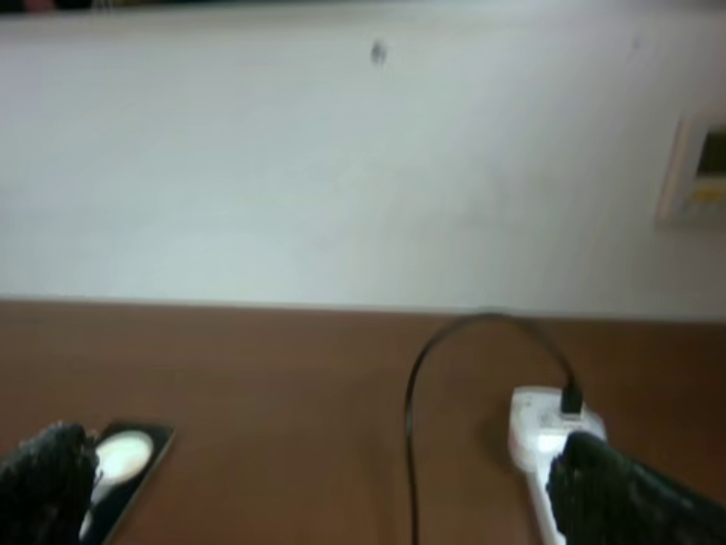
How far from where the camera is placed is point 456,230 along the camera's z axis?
641 mm

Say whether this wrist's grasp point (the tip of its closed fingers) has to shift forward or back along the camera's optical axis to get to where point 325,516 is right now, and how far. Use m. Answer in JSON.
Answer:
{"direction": "forward", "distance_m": 0.289}

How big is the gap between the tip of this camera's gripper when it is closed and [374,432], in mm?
395

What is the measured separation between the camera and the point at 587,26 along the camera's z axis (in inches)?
21.30

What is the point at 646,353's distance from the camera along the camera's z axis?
0.600m

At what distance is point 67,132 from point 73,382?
324 millimetres

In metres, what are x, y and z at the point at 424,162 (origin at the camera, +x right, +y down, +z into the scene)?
(0.074, -0.134, 0.608)

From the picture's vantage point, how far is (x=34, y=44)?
57.1 centimetres

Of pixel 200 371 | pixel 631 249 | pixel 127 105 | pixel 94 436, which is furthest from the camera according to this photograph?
pixel 631 249

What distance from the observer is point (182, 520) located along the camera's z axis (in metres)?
0.377

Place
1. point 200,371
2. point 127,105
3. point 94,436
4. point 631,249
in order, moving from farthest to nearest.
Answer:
point 631,249
point 127,105
point 200,371
point 94,436

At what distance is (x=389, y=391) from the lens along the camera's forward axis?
53.0 centimetres

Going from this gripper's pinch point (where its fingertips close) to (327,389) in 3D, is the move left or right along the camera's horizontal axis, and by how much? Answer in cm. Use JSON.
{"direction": "left", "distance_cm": 3.2}

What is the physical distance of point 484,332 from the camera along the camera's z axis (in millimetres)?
640

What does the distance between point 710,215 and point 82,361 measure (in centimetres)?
77.1

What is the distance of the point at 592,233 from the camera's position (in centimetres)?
63.3

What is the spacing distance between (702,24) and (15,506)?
2.250ft

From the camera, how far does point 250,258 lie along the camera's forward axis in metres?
0.673

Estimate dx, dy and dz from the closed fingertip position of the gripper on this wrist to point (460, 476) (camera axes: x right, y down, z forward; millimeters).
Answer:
(90, 139, 331)

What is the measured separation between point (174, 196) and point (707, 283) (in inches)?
27.51

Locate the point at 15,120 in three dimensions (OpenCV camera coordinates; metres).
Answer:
(-0.457, -0.201, 0.610)

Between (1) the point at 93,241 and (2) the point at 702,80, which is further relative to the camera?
(1) the point at 93,241

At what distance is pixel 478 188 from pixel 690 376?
0.312 meters

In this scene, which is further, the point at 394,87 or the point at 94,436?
the point at 394,87

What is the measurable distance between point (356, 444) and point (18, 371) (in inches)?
16.26

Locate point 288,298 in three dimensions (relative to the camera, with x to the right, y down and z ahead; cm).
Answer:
(-10.8, 3.8, 69.6)

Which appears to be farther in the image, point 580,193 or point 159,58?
point 580,193
